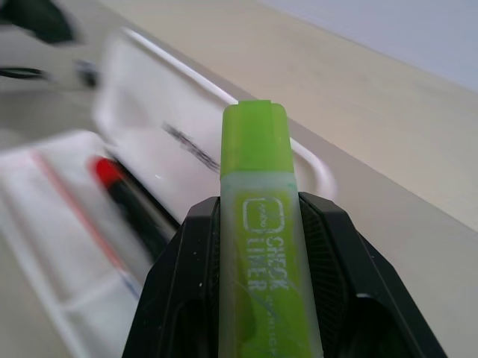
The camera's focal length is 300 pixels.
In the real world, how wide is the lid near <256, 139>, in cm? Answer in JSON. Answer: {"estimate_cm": 2.3}
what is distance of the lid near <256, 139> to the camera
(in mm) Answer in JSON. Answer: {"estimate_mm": 101}
